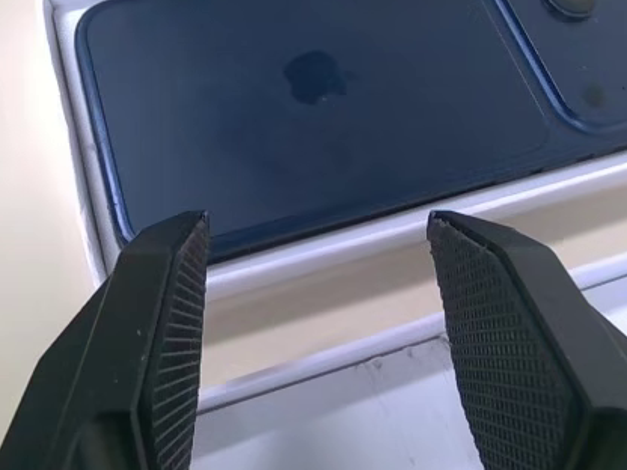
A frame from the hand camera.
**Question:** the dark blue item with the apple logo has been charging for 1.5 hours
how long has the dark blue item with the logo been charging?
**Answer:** 1.5 hours

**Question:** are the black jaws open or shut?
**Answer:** they're open, with a wide gap between them.

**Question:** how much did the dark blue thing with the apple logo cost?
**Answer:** can't tell from the photo

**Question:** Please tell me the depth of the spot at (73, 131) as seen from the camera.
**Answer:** About 145 millimetres.

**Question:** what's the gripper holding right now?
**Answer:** it isn't holding anything.

